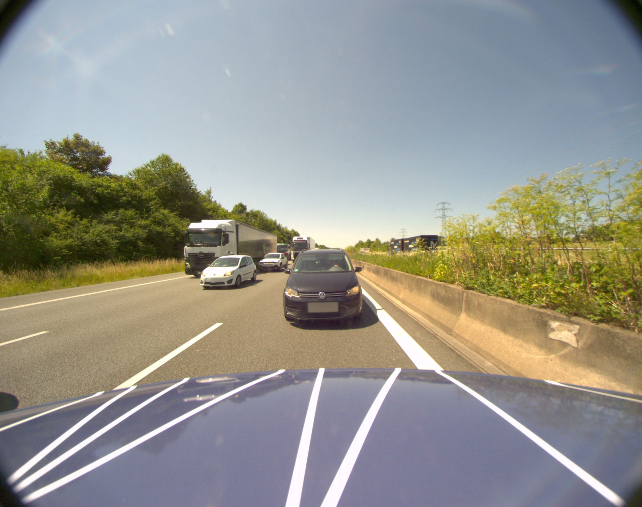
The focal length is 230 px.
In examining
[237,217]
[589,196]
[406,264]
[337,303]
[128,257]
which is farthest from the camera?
[237,217]

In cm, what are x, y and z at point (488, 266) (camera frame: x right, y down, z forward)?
(344, 22, 468)

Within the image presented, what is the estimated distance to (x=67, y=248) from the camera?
14917 mm

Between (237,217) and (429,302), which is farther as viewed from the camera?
(237,217)

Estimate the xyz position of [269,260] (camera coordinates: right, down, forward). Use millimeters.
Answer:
(-4272, 344, 18335)

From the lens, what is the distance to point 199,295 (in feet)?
30.1

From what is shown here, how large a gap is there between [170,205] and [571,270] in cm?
3649

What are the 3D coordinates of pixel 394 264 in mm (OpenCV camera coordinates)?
(2968, 359, 9245)

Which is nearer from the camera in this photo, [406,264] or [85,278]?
[406,264]

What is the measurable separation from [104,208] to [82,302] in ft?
56.9

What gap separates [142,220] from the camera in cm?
2181

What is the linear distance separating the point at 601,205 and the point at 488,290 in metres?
1.70

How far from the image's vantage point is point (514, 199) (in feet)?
12.0

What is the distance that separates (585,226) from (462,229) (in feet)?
7.16

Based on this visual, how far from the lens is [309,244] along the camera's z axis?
33359 millimetres

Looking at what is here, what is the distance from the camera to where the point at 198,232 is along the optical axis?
566 inches

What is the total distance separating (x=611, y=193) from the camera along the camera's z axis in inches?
91.7

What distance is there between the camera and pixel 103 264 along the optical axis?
1686cm

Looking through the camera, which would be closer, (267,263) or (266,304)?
(266,304)

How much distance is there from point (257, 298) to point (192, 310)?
2.16 meters

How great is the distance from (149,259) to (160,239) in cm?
302

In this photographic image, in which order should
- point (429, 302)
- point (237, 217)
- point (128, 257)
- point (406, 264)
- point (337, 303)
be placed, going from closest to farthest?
point (337, 303)
point (429, 302)
point (406, 264)
point (128, 257)
point (237, 217)

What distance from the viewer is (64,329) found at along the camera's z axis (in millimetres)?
5295
